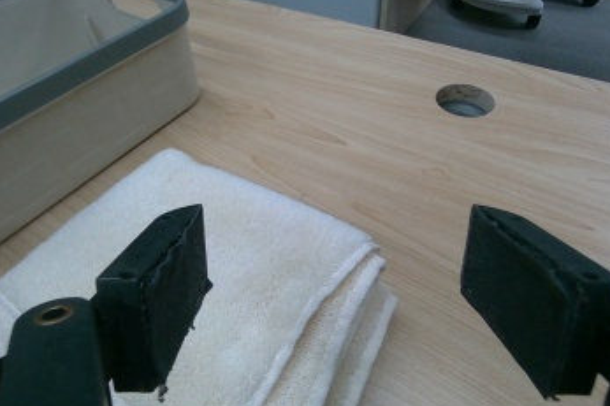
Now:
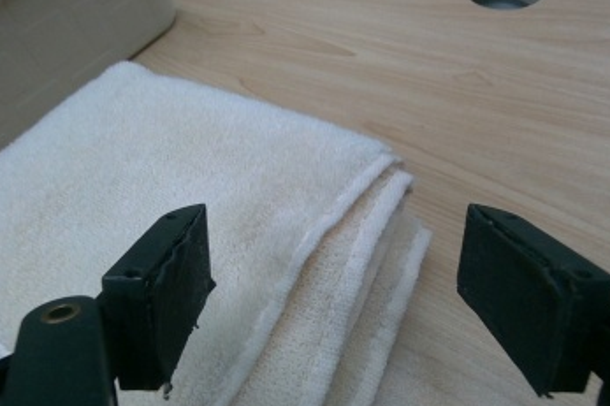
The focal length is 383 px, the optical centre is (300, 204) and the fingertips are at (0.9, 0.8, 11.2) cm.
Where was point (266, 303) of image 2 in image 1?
[281, 347]
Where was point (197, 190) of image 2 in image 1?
[230, 259]
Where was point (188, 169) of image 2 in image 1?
[224, 243]
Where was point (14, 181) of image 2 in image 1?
[93, 244]
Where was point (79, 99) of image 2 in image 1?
[139, 179]
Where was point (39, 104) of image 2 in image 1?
[86, 166]
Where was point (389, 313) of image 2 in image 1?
[364, 358]
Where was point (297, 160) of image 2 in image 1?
[305, 244]
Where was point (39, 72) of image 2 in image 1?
[91, 142]
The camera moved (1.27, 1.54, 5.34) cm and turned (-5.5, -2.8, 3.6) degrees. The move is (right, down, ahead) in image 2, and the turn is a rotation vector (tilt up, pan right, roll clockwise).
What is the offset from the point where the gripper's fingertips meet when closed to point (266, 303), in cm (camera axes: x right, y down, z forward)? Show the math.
In image 1: (281, 347)
Lens distortion: small
Corrected for the turn = (281, 347) rotated by (5.5, 2.8, -3.6) degrees = (308, 307)
Shift in x = 308 − 266 = 42 px
Pixels from centre = 308 − 300 = 8 px
Depth = (focal length × move right − pixels from centre × move ahead) / shift = (383 × 1.27 − 8 × 5.34) / 42 = (486.41 − 42.72) / 42 = 443.69 / 42 = 10.6 cm
Right of the camera = (x − centre x) × depth / focal length = (266 − 300) × 10.6 / 383 = -0.9 cm
Down from the camera = (y − centre y) × depth / focal length = (303 − 204) × 10.6 / 383 = 2.7 cm
Offset = (right, down, depth) − fingertips = (-0.9, 2.7, 10.6) − (0.9, 0.8, 11.2) = (-1.8, 1.9, -0.6) cm
Would closing now pinch that exact spot? maybe
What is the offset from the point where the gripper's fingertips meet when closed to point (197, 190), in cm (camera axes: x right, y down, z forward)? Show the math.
In image 1: (230, 259)
Lens distortion: small
Corrected for the turn = (230, 259) rotated by (5.5, 2.8, -3.6) degrees = (252, 225)
Shift in x = 252 − 197 = 55 px
Pixels from centre = 252 − 300 = -48 px
Depth = (focal length × move right − pixels from centre × move ahead) / shift = (383 × 1.27 − (-48) × 5.34) / 55 = (486.41 − (-256.32)) / 55 = 742.73 / 55 = 13.5 cm
Right of the camera = (x − centre x) × depth / focal length = (197 − 300) × 13.5 / 383 = -3.6 cm
Down from the camera = (y − centre y) × depth / focal length = (190 − 204) × 13.5 / 383 = -0.5 cm
Offset = (right, down, depth) − fingertips = (-3.6, -0.5, 13.5) − (0.9, 0.8, 11.2) = (-4.5, -1.3, 2.3) cm
Would closing now pinch that exact spot? no
